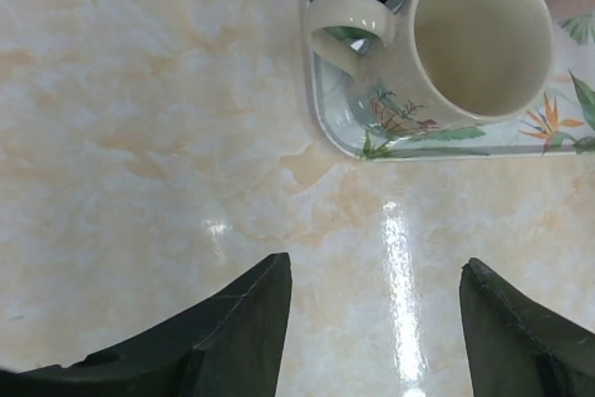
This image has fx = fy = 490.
> If I nudge the cream mug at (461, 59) horizontally to increase its separation from the gripper, does it move left or right?
right
> If the right half of the photo were blacked out, could you still see the cream mug?
no
